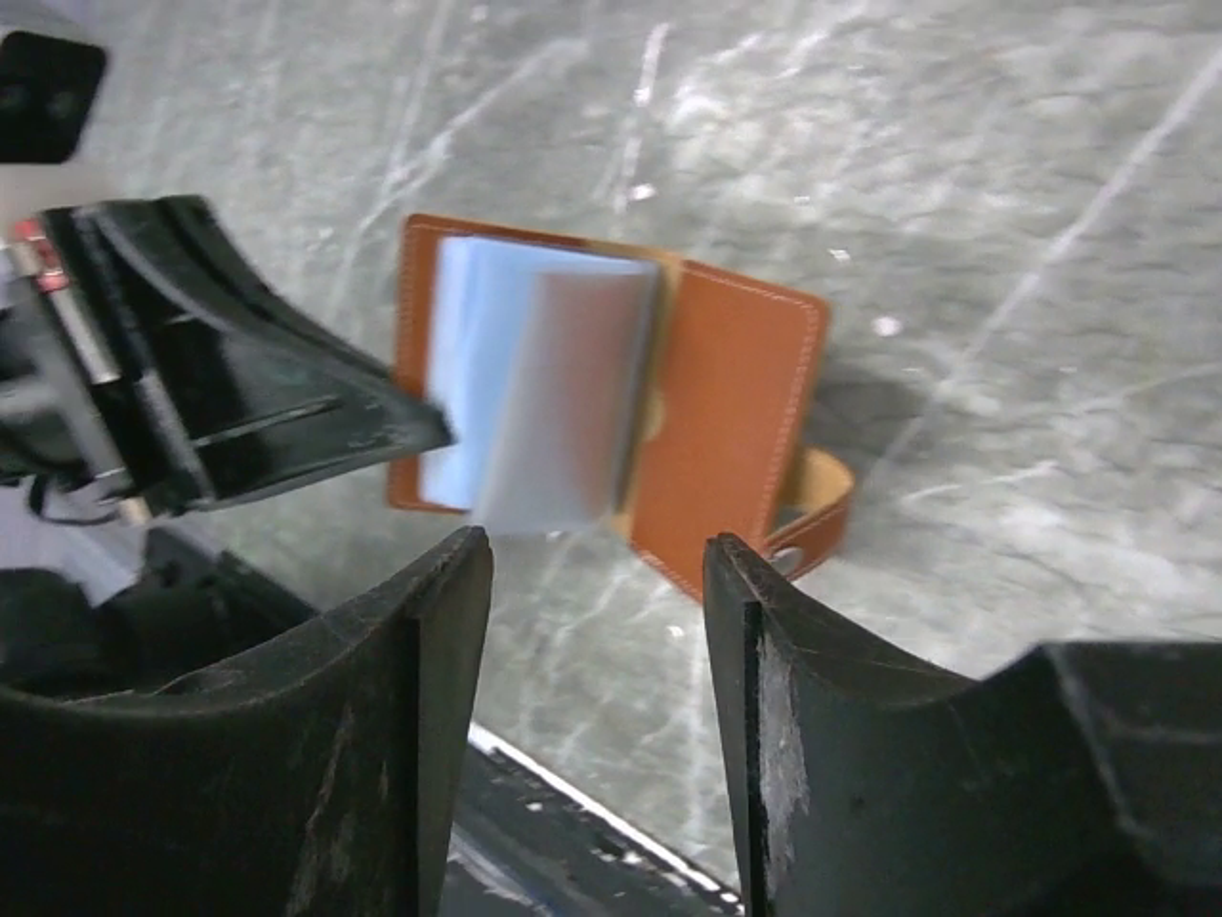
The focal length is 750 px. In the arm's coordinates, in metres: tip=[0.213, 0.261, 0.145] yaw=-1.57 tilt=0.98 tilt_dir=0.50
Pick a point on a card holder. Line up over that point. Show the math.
Card holder: pixel (718, 463)
Spot straight below the gripper: (780, 497)
Offset right in the image ≈ -0.021 m
Offset up in the image ≈ 0.008 m
Image right, in the arm's axes = (cos(yaw), sin(yaw)) = (cos(-1.57), sin(-1.57)) = (0.001, -1.000)
Image up, in the arm's axes = (-sin(yaw), cos(yaw)) = (1.000, 0.001)
Move = offset right * image right + offset up * image up = -0.021 * (0.001, -1.000) + 0.008 * (1.000, 0.001) = (0.008, 0.021) m
New position = tip + move = (0.213, 0.261) + (0.008, 0.021) = (0.221, 0.282) m
Distance to move = sqrt(0.008^2 + 0.021^2) = 0.022 m
Lined up before moving (within 0.02 m)? 0.022 >= 0.02, so no
